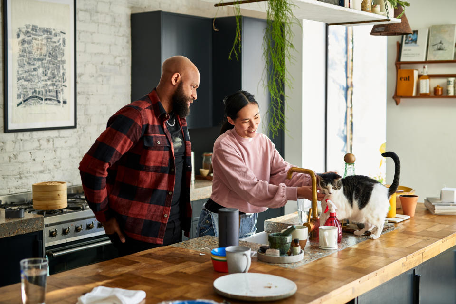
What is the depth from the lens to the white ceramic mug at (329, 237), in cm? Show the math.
Opposite edges: (328, 225), (328, 249)
Physical span across the line of sight ≈ 10.8 cm
Span in pixels = 249 - 225 = 24 px
Focal length ≈ 510 px
Distance from the camera = focal length · physical span / span in pixels = 510 · 10.8 / 24 = 229.5 cm
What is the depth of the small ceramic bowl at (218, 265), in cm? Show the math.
Opposite edges: (212, 266), (227, 266)
Physical span across the line of sight ≈ 5.5 cm
Span in pixels = 227 - 212 = 15 px
Distance from the camera = focal length · physical span / span in pixels = 510 · 5.5 / 15 = 187.0 cm
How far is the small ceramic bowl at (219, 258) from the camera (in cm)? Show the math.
Opposite edges: (210, 257), (226, 258)
Physical span across the line of sight ≈ 5.9 cm
Span in pixels = √((226 - 210)² + (258 - 257)²) = 16 px
Distance from the camera = focal length · physical span / span in pixels = 510 · 5.9 / 16 = 188.1 cm
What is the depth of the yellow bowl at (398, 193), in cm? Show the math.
Opposite edges: (385, 185), (414, 193)
Physical span across the line of sight ≈ 20.2 cm
Span in pixels = √((414 - 385)² + (193 - 185)²) = 30 px
Distance from the camera = focal length · physical span / span in pixels = 510 · 20.2 / 30 = 343.4 cm
